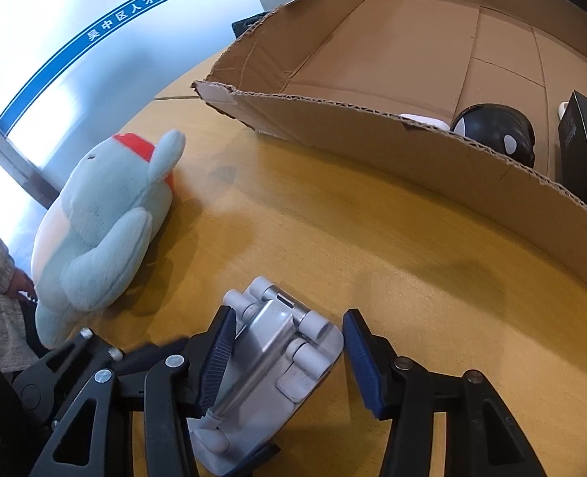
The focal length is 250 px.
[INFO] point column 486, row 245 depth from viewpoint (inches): 5
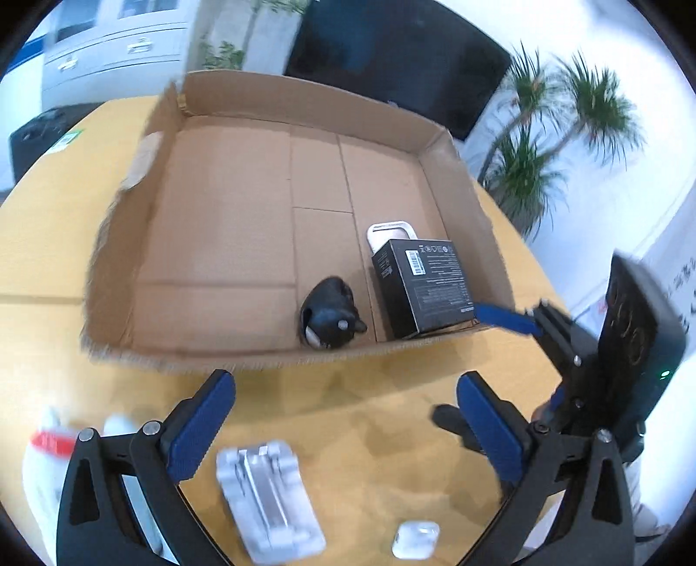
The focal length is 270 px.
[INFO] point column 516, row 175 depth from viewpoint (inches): 48
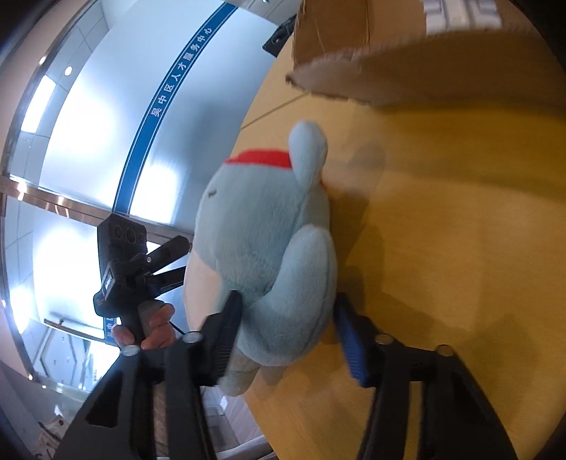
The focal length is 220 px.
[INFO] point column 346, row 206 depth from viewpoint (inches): 6
